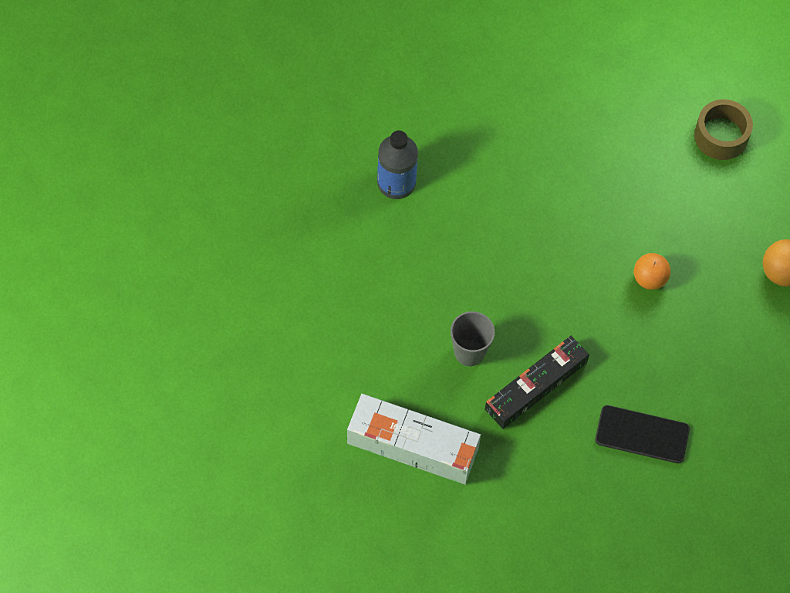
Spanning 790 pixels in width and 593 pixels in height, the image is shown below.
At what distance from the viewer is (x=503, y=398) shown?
3555 mm

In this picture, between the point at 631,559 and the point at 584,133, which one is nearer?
the point at 631,559

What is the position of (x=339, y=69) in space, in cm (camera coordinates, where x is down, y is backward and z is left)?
(-41.4, -386.2, 10.2)

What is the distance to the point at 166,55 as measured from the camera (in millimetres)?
3866

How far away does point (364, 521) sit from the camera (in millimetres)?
3495

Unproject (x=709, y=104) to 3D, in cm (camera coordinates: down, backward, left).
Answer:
(-34.4, -379.5, -56.5)

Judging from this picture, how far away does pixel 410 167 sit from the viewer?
3.66 m

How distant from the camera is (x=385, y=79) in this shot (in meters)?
3.86

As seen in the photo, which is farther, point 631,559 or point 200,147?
point 200,147

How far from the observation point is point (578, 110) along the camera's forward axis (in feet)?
12.59

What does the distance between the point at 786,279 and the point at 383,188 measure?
28.33 inches

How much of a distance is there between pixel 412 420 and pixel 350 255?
1.176 ft

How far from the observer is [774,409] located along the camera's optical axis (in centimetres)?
359.8

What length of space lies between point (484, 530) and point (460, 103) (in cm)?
81.4

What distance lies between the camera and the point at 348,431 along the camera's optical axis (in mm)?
3498

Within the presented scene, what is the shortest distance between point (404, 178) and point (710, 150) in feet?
1.84
